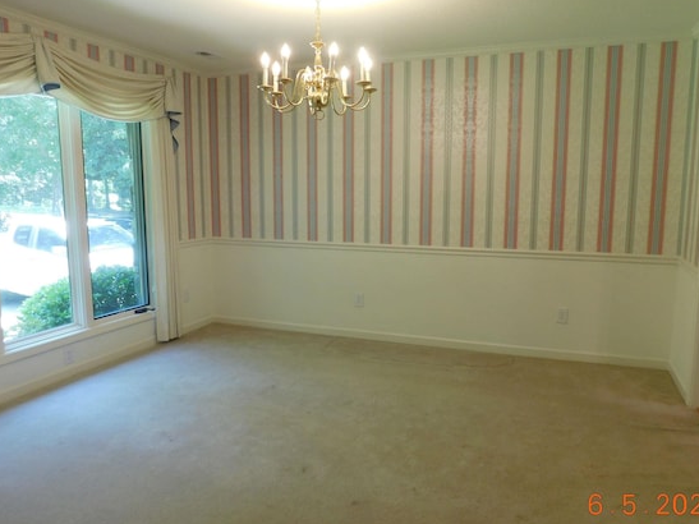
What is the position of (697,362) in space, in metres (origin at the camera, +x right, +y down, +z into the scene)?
(2.27, 0.65, 3.19)

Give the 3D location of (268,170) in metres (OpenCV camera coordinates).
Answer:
(-0.79, -0.90, 4.96)

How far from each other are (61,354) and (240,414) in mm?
1622

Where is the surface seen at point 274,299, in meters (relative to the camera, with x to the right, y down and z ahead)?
(-0.77, 0.39, 5.13)

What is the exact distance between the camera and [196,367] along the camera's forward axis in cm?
405

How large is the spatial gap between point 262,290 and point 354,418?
235cm

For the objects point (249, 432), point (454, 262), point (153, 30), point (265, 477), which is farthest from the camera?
point (454, 262)

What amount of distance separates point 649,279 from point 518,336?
113cm

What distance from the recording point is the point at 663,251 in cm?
383

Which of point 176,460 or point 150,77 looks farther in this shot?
point 150,77

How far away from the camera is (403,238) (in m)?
4.55

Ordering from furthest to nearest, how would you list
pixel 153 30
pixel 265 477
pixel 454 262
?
pixel 454 262
pixel 153 30
pixel 265 477

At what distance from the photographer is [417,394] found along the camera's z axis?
3483mm

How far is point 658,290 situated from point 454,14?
8.61 ft

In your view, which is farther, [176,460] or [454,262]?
[454,262]

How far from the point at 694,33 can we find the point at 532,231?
1.80m

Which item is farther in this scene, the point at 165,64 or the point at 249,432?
the point at 165,64

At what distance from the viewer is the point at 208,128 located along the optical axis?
508 cm

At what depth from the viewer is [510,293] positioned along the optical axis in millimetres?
4277

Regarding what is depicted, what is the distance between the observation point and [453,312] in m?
4.47

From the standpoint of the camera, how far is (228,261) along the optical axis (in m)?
5.29

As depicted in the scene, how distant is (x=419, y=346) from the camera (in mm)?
4553

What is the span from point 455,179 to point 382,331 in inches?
61.6
